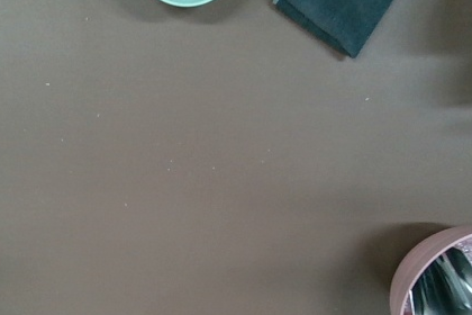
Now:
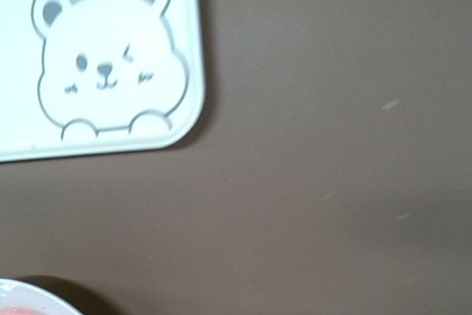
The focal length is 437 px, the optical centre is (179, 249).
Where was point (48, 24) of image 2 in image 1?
out of view
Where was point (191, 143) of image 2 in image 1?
out of view
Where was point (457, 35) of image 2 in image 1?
[70, 53]
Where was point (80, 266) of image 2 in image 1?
out of view
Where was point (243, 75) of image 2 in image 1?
out of view
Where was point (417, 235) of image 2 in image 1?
[69, 149]
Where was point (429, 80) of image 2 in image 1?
[62, 73]
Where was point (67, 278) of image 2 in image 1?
out of view
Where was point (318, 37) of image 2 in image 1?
[9, 47]
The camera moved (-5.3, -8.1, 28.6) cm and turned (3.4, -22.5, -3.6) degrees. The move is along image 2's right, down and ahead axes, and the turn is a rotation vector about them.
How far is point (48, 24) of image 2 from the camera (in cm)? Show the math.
Same point in image 1: out of view, so can't triangulate
Depth by eye ≈ 29.6 cm
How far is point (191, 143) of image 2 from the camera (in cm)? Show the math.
Same point in image 1: out of view, so can't triangulate
Depth by eye ≈ 28.7 cm
